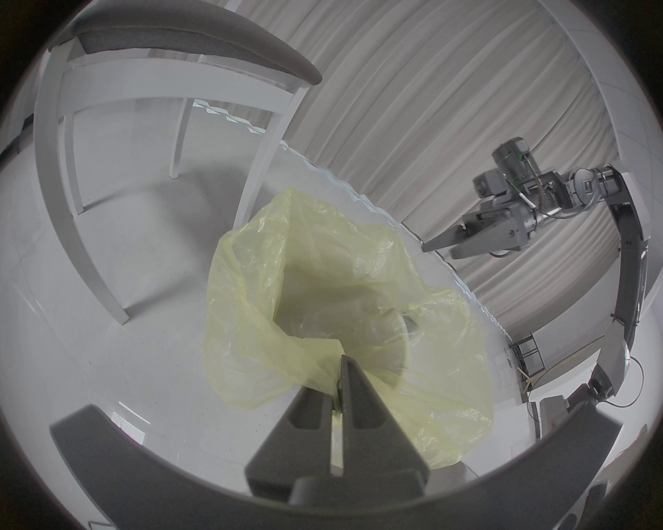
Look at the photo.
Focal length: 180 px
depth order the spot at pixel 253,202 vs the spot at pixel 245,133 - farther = The spot at pixel 245,133
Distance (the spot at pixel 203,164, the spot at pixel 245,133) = 67.6 cm
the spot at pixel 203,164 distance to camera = 57.1 cm
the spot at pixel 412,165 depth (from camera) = 111.7 cm
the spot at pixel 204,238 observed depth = 41.7 cm
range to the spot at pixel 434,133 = 94.0 cm
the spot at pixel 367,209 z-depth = 128.7 cm
